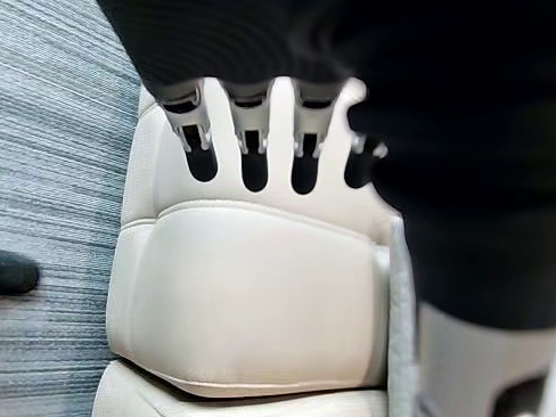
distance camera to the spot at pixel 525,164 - 5.1 cm
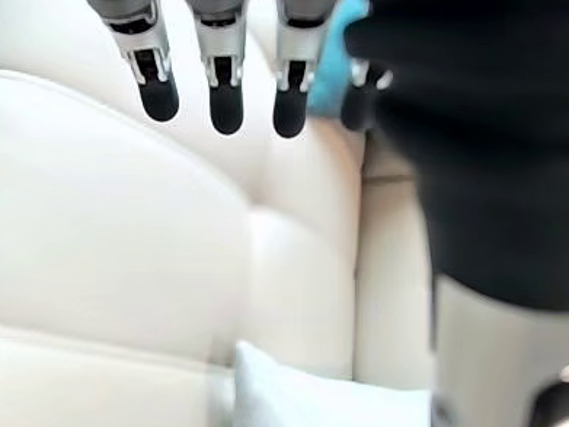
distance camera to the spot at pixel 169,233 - 38.4 cm
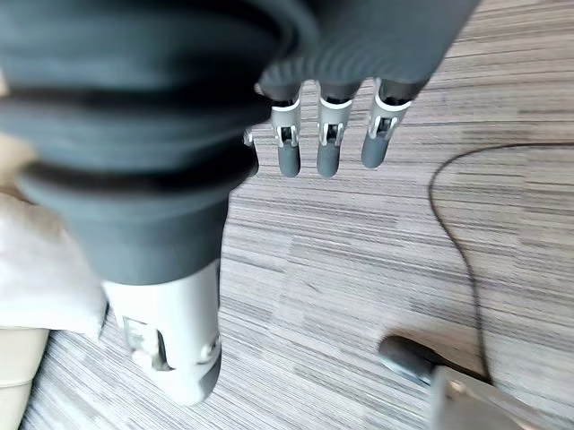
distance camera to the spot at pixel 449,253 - 55.7 cm
